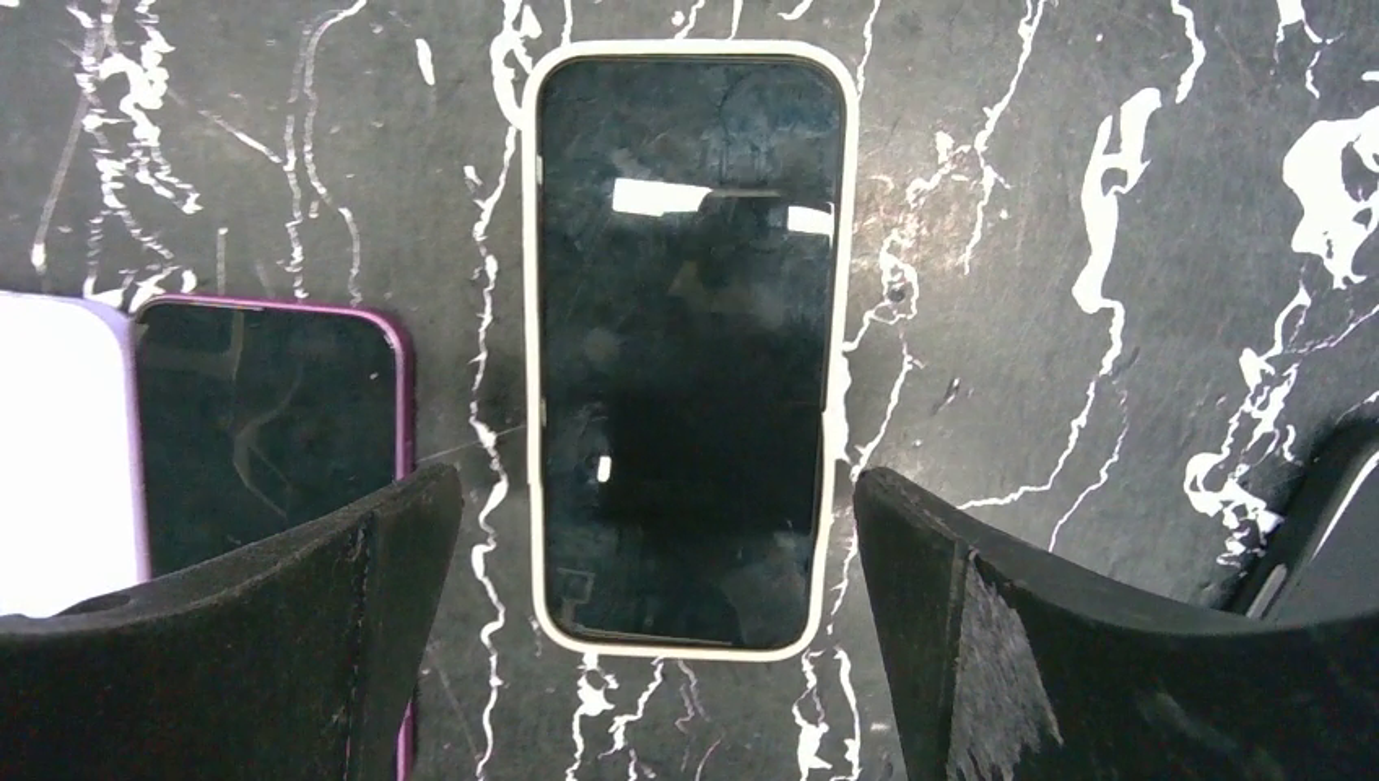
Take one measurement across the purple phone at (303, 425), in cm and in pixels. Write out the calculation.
True size ~ 7.0 cm
Edges: (142, 436), (397, 420)
Size in the image = sqrt((397 - 142)**2 + (436 - 420)**2) = 256 px
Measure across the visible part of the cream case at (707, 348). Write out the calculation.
True size ~ 7.7 cm
Edges: (525, 343), (842, 353)
Size in the image = sqrt((842 - 525)**2 + (353 - 343)**2) = 317 px
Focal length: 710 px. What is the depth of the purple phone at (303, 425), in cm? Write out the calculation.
Depth = focal length * true size / size in the image = 710 * 7.0 / 256 = 19.4 cm
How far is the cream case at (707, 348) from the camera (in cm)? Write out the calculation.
Depth = focal length * true size / size in the image = 710 * 7.7 / 317 = 17.2 cm
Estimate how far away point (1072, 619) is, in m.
0.067
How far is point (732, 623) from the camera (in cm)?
18.5
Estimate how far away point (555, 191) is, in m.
0.164
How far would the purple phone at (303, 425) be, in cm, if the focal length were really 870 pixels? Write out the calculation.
Depth = focal length * true size / size in the image = 870 * 7.0 / 256 = 23.8 cm
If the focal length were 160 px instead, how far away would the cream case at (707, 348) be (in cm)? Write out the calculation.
Depth = focal length * true size / size in the image = 160 * 7.7 / 317 = 3.9 cm
